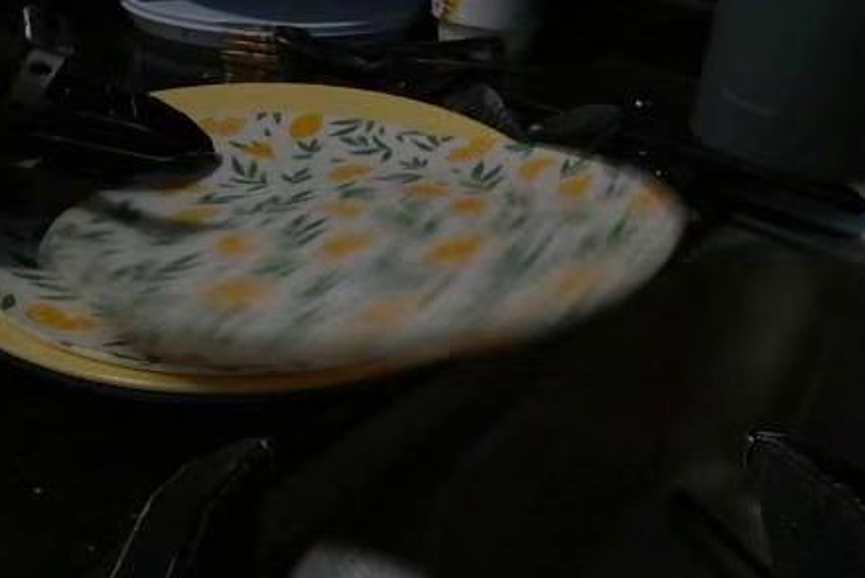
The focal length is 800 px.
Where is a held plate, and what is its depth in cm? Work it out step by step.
Position in the image: (351, 247)
Endpoints: (52, 227), (684, 227)
Apparent size = 684 - 52 = 632 px
True size: about 20.1 cm
Depth = focal length * true size / apparent size = 800 * 20.1 / 632 = 25.4 cm
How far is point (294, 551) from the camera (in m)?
0.178
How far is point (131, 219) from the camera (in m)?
0.262
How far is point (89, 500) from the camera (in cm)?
17.7
